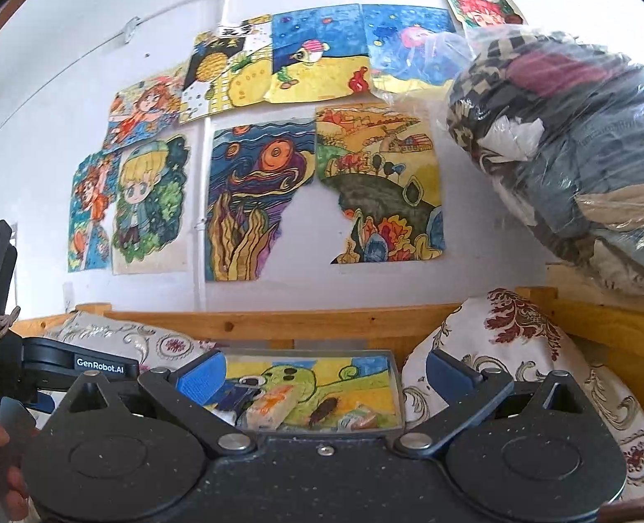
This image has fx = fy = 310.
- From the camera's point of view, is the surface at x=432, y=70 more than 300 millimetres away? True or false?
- true
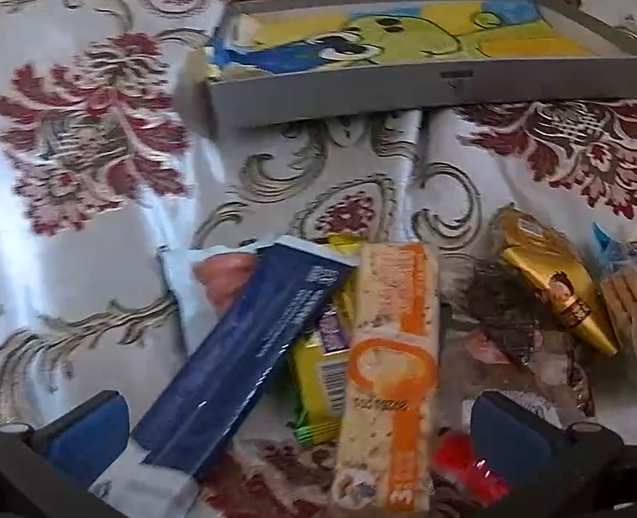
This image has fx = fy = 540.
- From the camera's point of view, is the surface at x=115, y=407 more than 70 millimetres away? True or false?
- true
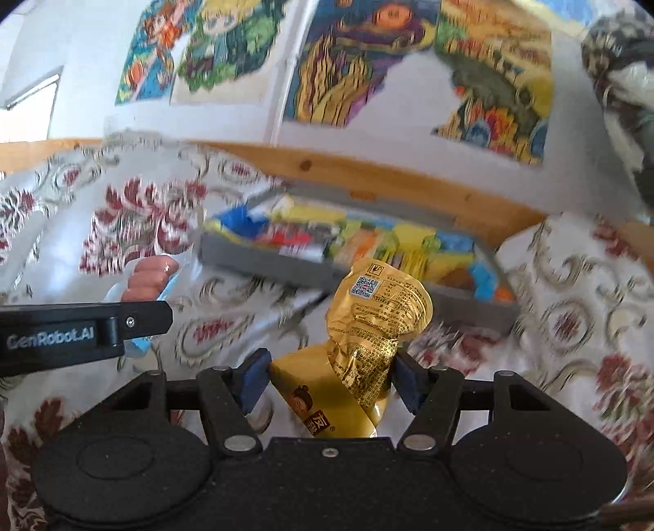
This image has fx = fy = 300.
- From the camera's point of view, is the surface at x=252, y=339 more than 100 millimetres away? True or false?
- true
